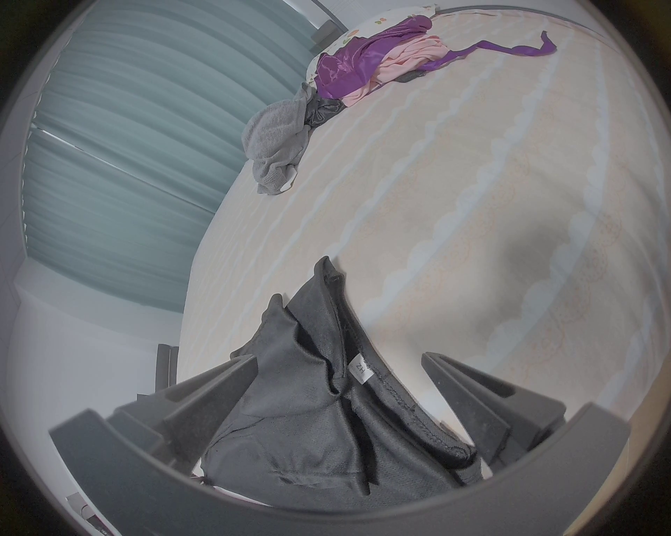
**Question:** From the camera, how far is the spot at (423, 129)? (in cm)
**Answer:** 15.3 centimetres

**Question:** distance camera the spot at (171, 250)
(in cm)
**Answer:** 140.8 centimetres

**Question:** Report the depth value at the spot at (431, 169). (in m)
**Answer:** 0.136 metres

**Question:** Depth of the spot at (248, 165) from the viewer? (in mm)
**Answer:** 832 millimetres

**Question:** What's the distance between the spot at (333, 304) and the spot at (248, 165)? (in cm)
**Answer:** 100.8 centimetres

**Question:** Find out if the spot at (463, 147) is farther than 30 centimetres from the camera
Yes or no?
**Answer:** no

